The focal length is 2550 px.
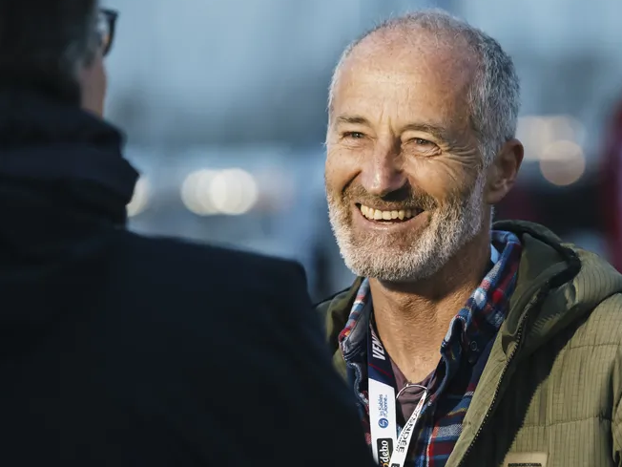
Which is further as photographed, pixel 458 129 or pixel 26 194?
pixel 458 129

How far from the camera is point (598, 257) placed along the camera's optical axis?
5.00 metres

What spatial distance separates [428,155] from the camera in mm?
5054

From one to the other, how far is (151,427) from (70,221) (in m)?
0.22

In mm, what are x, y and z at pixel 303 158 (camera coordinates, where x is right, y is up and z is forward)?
(-67, 705, 23874)

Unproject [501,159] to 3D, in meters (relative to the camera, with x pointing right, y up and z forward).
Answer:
(0.40, 0.15, 5.32)

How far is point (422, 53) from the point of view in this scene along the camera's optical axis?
5088mm

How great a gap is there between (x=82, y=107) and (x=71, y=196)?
24 cm

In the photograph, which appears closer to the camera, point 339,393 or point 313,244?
point 339,393

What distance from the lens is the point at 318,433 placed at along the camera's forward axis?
8.69 ft

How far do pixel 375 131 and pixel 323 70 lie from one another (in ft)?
61.9

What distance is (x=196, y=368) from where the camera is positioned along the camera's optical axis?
102 inches

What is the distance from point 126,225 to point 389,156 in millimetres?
2348

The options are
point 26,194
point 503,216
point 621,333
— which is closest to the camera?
point 26,194

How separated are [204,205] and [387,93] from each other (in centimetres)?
1948

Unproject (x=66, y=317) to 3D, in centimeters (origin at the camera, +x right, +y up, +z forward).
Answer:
(-25, -8, 256)

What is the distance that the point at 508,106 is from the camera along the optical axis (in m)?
5.28

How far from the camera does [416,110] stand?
5.05m

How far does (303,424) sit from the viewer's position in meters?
2.64

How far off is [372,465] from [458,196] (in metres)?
2.41

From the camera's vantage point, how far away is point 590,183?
20335 millimetres

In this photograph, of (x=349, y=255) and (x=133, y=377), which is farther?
(x=349, y=255)

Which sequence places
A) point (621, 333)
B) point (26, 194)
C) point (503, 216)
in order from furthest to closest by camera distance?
1. point (503, 216)
2. point (621, 333)
3. point (26, 194)
